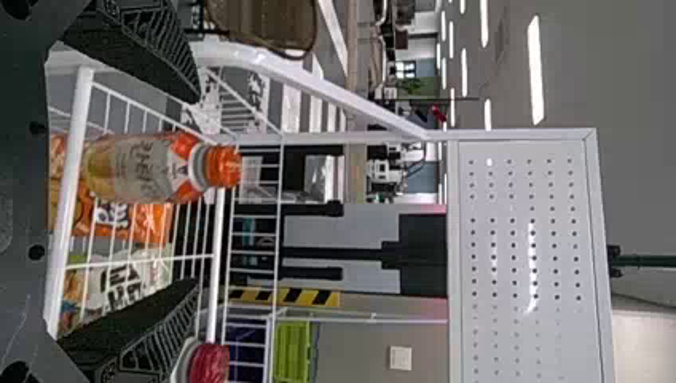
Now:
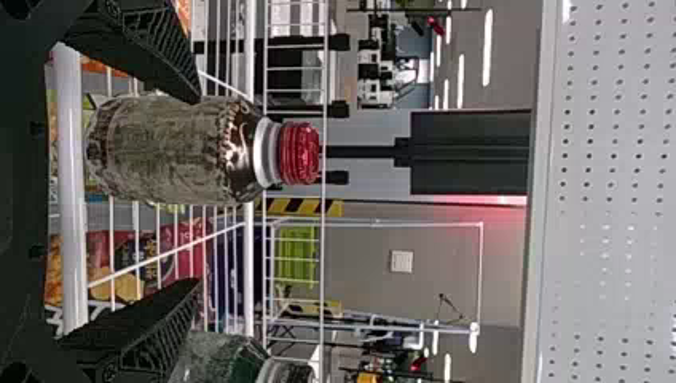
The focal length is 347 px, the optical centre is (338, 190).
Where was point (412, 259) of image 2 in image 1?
[410, 355]
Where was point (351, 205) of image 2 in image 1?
[348, 297]
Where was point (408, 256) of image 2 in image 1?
[407, 352]
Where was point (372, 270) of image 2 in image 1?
[370, 367]
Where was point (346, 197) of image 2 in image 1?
[343, 288]
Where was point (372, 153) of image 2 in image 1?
[361, 255]
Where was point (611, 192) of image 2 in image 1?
[518, 354]
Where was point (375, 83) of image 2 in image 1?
[384, 163]
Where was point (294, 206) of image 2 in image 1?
[293, 296]
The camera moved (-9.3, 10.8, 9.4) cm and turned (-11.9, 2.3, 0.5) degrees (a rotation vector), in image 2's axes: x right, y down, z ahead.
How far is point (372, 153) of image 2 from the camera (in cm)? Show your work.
Same point in image 1: (361, 255)
Lens distortion: small
With the camera's turn undone = (361, 255) rotated by (11.9, -2.3, -0.5) degrees = (347, 182)
Disparity in y = 182 - 153 = 29 px
Pixels from centre = 182 - 190 = -8 px
Depth = (focal length * move down - pixels from centre * move ahead) / disparity = (347 * 10.8 - (-8) * 9.4) / 29 = (3747.6 - (-75.2)) / 29 = 3822.8 / 29 = 131.8 cm
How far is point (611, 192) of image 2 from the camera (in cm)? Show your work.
Same point in image 1: (518, 354)
Lens distortion: small
With the camera's turn undone = (518, 354) rotated by (11.9, -2.3, -0.5) degrees = (490, 269)
Disparity in x = 490 - 611 = -121 px
Pixels from centre = 490 - 338 = 152 px
Depth = (focal length * move right - pixels from centre * move ahead) / disparity = (347 * (-9.3) - 152 * 9.4) / (-121) = (-3227.1 - 1428.8) / (-121) = -4655.9 / (-121) = 38.5 cm
